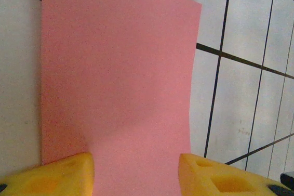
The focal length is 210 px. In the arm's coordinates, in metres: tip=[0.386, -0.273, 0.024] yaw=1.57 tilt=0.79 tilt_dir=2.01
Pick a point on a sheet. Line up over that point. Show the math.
Sheet: at (117, 66)
Going straight down, the gripper lands at: (116, 153)
Gap right in the picture ≈ 0.002 m
Gap up in the picture ≈ 0.043 m
Picture right, in the arm's axes = (cos(yaw), sin(yaw)) = (cos(1.57), sin(1.57)) = (0.001, 1.000)
Picture up, in the arm's axes = (-sin(yaw), cos(yaw)) = (-1.000, 0.001)
Move = gap right * picture right + gap up * picture up = 0.002 * (0.001, 1.000) + 0.043 * (-1.000, 0.001) = (-0.043, 0.002) m
New position = tip + move = (0.386, -0.273) + (-0.043, 0.002) = (0.343, -0.271) m
Length of the move = sqrt((-0.043)^2 + 0.002^2) = 0.043 m
Lined up before moving (within 0.02 m)? 0.043 >= 0.02, so no
